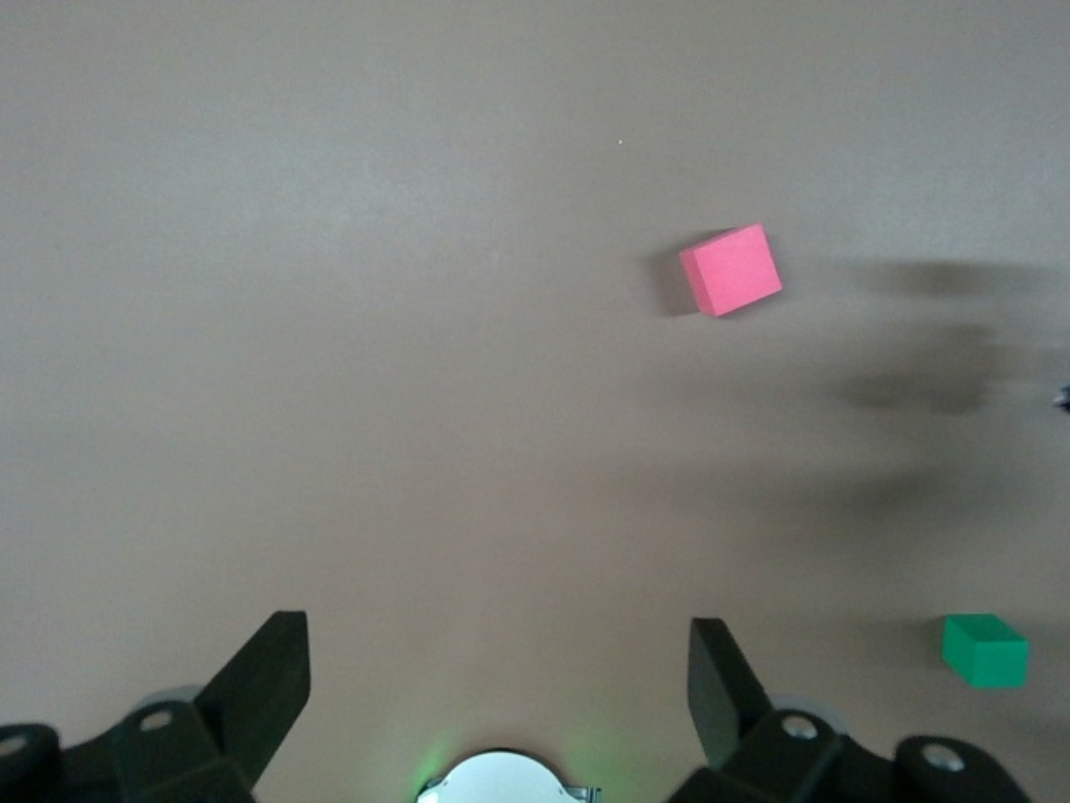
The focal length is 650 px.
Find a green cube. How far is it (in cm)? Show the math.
Pixel: (982, 651)
Opposite edges: (984, 614), (984, 688)
Size in pixels = 688 − 614 = 74 px
Real size ≈ 7.1 cm
Distance from the camera = focal length × real size / size in pixels = 650 × 7.1 / 74 = 62.4 cm
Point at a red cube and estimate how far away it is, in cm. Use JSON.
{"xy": [729, 271], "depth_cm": 54.0}
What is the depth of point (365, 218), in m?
0.596
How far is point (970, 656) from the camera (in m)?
0.623
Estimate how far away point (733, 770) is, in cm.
9.1
